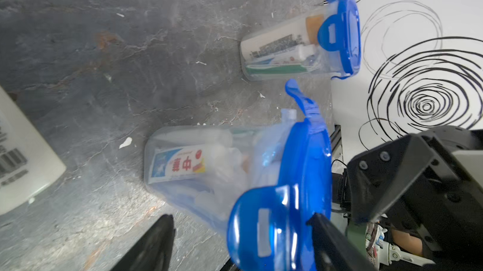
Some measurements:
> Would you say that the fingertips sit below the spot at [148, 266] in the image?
no
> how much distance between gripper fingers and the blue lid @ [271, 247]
1.7cm
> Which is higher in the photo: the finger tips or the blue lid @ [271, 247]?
the finger tips
